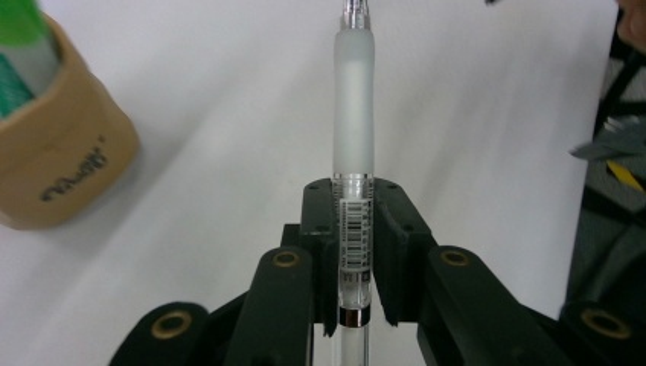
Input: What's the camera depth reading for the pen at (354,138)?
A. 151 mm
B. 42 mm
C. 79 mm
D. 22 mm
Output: C.
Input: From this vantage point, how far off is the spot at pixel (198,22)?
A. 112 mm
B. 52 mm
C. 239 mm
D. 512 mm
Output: C.
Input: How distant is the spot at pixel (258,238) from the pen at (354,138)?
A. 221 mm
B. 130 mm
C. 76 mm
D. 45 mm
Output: B.
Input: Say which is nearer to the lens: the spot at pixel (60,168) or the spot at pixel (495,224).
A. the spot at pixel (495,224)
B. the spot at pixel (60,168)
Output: B.
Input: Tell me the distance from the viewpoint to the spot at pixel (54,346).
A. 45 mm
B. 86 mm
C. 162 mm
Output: C.
